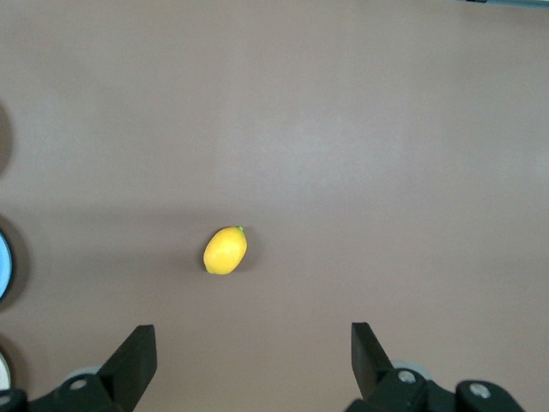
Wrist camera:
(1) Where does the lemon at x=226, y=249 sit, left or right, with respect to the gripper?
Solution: left
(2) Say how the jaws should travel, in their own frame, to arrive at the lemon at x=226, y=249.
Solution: 6.8 centimeters left, 5.2 centimeters down, 37.5 centimeters forward
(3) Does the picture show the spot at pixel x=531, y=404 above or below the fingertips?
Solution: below
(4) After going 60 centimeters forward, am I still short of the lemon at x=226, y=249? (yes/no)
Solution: no
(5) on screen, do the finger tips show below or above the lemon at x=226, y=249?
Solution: below
